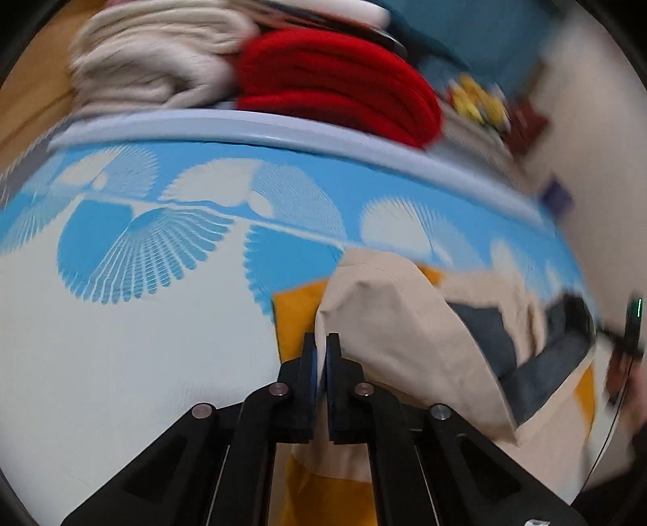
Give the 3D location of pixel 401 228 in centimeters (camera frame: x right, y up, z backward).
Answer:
(13.0, 7.7, -38.7)

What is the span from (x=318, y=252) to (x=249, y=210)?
10.8 centimetres

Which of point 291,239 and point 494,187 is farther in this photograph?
point 494,187

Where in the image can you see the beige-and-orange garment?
[409,336]

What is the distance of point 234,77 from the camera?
0.445 metres

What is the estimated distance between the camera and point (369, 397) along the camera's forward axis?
0.076 m

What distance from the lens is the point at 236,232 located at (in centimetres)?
28.4

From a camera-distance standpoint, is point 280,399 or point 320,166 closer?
point 280,399

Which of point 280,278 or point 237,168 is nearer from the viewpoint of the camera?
point 280,278

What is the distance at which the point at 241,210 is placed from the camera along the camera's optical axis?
30.8 centimetres

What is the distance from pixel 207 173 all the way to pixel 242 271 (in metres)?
0.198

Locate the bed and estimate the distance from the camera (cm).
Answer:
(134,356), 16.7 cm

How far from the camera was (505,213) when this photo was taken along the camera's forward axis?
0.633 meters

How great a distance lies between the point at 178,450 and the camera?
0.165ft

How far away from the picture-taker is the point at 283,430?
0.217ft

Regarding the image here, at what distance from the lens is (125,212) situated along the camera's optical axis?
9.92 inches

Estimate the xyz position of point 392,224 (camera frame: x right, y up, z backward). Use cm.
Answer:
(11.2, 8.1, -38.4)

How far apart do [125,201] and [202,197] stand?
0.395 ft

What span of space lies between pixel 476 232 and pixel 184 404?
0.591 meters
